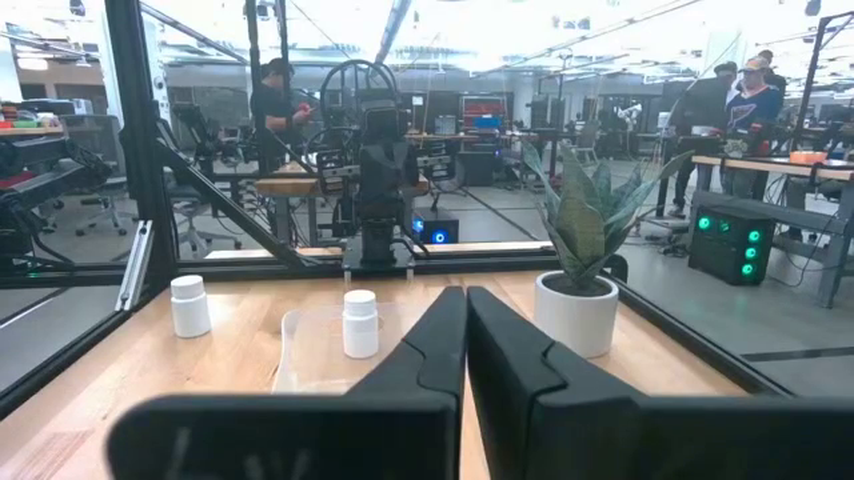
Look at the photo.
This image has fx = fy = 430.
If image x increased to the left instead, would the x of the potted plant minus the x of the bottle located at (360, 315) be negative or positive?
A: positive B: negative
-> B: negative
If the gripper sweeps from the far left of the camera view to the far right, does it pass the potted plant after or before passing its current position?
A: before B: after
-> B: after
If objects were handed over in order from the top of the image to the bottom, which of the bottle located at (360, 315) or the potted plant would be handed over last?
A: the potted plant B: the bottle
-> B: the bottle
